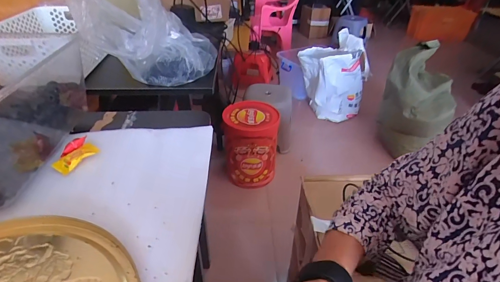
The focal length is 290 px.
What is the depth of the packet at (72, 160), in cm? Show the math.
Edges: (57, 171), (94, 145)
Physical span: about 6.8 cm
Span in the image = sqrt((94 - 57)^2 + (171 - 145)^2) = 45 px
Distance = focal length * physical span / span in the image = 290 * 6.8 / 45 = 43.8 cm
